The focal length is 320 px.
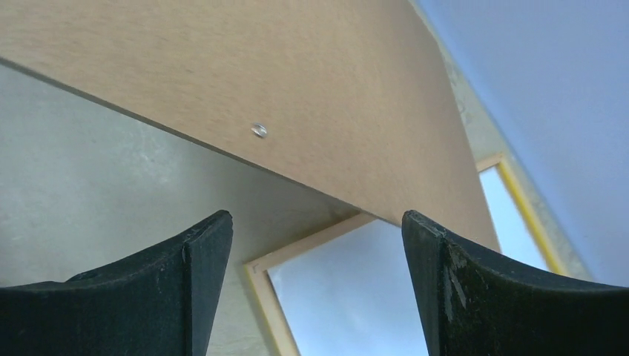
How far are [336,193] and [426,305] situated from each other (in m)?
0.06

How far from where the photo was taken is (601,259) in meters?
0.52

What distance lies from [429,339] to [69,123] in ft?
1.31

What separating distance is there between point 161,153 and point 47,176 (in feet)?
0.35

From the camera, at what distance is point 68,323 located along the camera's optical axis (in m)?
0.05

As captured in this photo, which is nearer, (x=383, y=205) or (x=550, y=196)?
(x=383, y=205)

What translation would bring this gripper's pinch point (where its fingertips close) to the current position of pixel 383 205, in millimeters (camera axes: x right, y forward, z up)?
(34, 16, 4)

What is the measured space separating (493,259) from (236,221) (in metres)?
0.31

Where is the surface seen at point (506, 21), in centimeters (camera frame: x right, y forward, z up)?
(29.5, 50.6, 25.7)

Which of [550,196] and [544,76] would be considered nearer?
[544,76]

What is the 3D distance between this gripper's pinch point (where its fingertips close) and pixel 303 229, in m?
0.24

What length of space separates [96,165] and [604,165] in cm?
67.0

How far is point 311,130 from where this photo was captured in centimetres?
13.9

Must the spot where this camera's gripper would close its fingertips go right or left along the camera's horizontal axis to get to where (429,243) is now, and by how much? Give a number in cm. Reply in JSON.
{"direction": "right", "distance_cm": 4.0}

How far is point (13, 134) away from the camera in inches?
12.67

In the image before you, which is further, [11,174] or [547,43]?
[547,43]

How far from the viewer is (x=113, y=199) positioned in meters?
0.33

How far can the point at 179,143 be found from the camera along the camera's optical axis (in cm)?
36.7

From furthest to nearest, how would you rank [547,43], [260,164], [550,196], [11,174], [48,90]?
[550,196] > [547,43] > [48,90] > [11,174] > [260,164]

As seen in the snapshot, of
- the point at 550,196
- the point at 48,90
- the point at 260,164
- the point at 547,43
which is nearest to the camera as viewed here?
the point at 260,164

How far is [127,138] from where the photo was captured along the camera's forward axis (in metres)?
0.35

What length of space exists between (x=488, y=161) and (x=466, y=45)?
0.22m

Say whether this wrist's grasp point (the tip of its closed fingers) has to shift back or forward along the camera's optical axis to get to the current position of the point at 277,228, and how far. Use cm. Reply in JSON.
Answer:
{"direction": "forward", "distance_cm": 22.9}

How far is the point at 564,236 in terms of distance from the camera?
1.750 ft

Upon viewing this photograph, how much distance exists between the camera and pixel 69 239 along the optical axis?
0.31 meters

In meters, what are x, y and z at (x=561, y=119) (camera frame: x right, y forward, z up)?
(0.374, 0.494, 0.100)

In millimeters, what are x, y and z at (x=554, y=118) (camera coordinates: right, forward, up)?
(369, 503, 103)
